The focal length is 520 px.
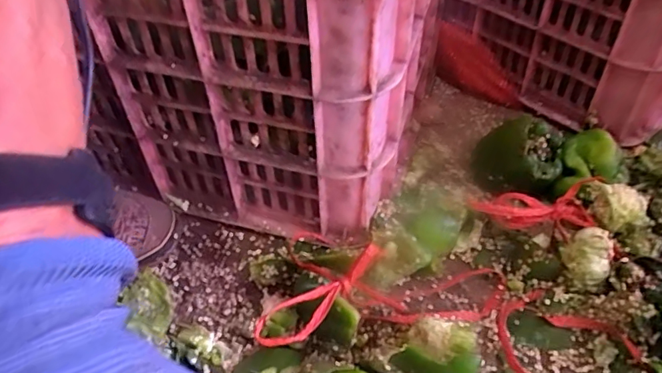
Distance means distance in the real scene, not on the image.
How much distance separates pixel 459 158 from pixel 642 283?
0.728ft

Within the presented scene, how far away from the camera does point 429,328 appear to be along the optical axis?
14.29 inches

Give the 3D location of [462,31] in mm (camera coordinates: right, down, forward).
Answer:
(166, -195, 652)

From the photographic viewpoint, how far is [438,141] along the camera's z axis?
0.593 meters

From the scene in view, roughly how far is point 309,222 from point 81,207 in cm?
28.8

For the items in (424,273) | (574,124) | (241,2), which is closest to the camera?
(241,2)

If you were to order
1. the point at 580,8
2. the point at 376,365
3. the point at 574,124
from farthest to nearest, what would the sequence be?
the point at 574,124, the point at 580,8, the point at 376,365

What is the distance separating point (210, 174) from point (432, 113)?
0.287 m

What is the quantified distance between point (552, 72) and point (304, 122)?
0.332 m

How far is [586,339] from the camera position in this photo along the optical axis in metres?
0.408

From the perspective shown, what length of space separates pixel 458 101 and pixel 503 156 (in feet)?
0.542

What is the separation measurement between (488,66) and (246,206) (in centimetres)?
34.4

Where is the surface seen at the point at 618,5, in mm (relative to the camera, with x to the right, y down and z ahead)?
(267, -167, 479)

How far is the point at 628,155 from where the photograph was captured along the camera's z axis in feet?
1.810

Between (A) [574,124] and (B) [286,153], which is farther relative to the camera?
(A) [574,124]

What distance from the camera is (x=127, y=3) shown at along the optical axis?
0.357 meters

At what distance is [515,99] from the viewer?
2.033ft

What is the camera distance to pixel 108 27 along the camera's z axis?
376mm

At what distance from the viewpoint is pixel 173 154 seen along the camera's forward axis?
47.3 centimetres

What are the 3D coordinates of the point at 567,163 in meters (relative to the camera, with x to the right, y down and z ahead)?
(0.220, -0.021, 0.481)

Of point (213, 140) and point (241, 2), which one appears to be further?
point (213, 140)

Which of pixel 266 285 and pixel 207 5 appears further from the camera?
pixel 266 285

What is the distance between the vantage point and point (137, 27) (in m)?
0.369
